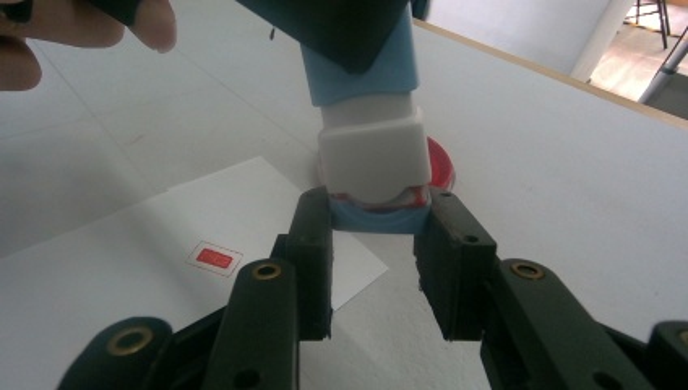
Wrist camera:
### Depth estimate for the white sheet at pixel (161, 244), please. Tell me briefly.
Around 15.9 cm.

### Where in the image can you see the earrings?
I'd need a view that shows the earrings, and this one doesn't.

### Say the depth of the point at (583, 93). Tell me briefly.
I'd estimate 35.2 cm.

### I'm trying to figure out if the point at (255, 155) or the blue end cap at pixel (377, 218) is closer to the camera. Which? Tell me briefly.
The closer one is the blue end cap at pixel (377, 218).

